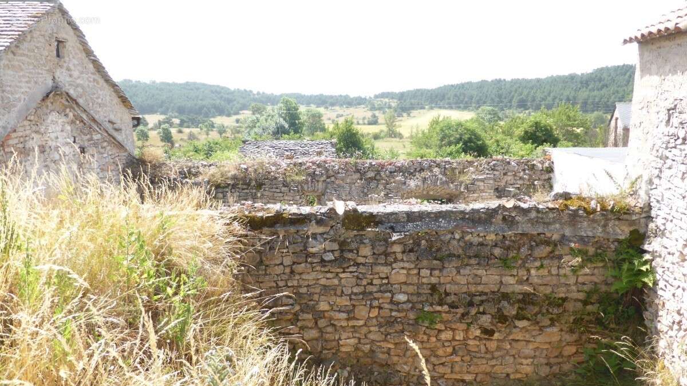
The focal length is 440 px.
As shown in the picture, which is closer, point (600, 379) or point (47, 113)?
point (600, 379)

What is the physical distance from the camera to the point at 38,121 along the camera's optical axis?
941cm

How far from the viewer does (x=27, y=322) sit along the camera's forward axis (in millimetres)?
2531

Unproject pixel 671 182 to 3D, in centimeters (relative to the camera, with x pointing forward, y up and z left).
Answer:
(502, 12, -376)

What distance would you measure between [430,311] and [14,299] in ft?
13.7

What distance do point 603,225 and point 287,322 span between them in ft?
13.4

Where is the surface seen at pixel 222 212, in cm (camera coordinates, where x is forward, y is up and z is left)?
(513, -23, 142)

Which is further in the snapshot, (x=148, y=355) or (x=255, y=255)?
(x=255, y=255)

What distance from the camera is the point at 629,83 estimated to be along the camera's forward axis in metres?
67.0

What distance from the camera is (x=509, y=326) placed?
543 centimetres

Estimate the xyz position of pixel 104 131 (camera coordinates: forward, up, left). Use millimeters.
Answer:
(11469, 1614, 6268)

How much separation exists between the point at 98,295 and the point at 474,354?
433cm

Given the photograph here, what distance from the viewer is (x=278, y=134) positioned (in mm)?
54344

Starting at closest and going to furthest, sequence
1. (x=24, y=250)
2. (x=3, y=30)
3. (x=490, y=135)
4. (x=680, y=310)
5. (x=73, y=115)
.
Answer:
(x=24, y=250) → (x=680, y=310) → (x=3, y=30) → (x=73, y=115) → (x=490, y=135)

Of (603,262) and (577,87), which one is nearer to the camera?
(603,262)

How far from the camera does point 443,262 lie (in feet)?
17.5

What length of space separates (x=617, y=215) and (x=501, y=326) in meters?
2.00

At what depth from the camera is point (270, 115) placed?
63.4m

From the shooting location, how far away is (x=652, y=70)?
18.5 feet

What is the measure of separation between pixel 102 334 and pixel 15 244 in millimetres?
1050

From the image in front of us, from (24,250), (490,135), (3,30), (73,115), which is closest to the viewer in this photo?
(24,250)

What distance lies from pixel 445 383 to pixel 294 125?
56.7 metres

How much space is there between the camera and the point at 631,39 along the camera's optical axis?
6059 millimetres
